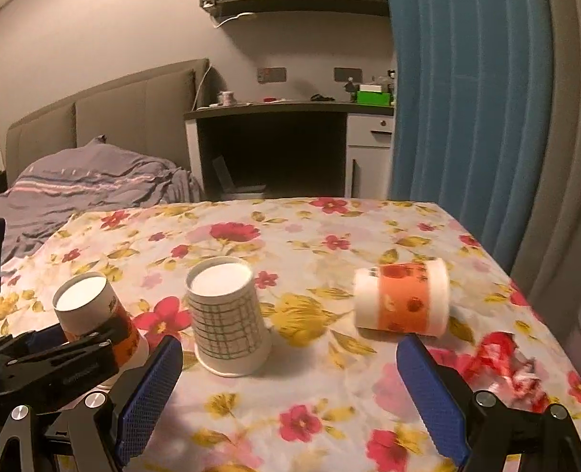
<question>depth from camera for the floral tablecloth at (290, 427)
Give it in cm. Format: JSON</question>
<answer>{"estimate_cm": 17.2}</answer>
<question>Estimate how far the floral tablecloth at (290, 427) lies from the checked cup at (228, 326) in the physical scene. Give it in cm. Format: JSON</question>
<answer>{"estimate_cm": 8.5}</answer>
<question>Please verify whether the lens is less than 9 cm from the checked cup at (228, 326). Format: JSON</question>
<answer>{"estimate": false}</answer>
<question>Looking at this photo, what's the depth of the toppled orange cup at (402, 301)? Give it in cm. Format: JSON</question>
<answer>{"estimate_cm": 22.1}</answer>
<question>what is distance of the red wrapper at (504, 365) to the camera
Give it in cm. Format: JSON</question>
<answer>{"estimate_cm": 15.8}</answer>
